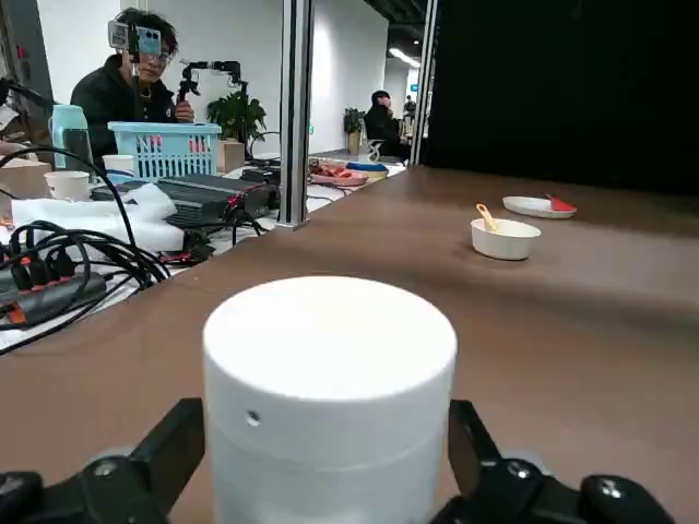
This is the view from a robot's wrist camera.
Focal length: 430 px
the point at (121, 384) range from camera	349 millimetres.
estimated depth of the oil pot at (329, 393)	79 millimetres.
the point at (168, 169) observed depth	1130 millimetres.
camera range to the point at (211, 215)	745 millimetres.
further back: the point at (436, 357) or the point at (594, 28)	The point at (594, 28).
